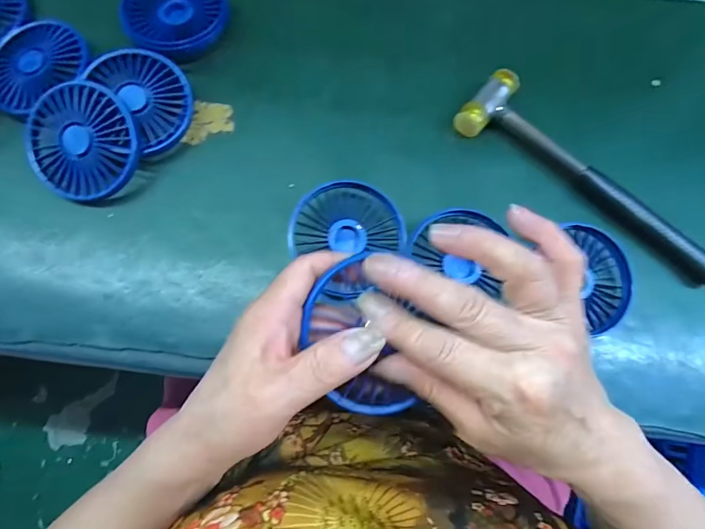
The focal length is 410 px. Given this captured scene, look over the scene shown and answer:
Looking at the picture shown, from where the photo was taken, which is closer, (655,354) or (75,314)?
(75,314)

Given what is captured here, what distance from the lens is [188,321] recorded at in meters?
0.304

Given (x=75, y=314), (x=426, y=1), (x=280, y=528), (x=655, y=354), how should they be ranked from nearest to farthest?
(x=280, y=528) < (x=75, y=314) < (x=655, y=354) < (x=426, y=1)

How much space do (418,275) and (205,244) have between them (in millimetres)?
197

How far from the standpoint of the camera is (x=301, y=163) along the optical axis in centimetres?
34.3

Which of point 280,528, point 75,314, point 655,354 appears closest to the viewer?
point 280,528

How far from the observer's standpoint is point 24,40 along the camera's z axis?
33.3cm

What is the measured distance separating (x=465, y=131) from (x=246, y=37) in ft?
0.686

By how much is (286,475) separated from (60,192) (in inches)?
10.85

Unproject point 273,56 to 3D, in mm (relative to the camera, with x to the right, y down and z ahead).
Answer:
(-71, -185, 362)

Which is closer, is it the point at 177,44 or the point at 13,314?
the point at 13,314

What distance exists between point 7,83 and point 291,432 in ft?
1.221

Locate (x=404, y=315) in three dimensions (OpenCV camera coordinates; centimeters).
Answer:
(2.5, 2.5, 20.2)

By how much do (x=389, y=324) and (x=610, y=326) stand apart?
219 millimetres

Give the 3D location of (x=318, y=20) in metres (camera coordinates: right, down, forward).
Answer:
(-0.032, -0.221, 0.372)

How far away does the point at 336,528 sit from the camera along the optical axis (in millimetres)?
200

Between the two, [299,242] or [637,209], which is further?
[637,209]

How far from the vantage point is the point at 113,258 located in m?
0.309

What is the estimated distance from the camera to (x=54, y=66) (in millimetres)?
320

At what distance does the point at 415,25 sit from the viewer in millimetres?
382

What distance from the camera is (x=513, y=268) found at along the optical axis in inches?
7.34

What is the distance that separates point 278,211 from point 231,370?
0.547 feet

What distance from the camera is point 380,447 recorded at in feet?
1.045
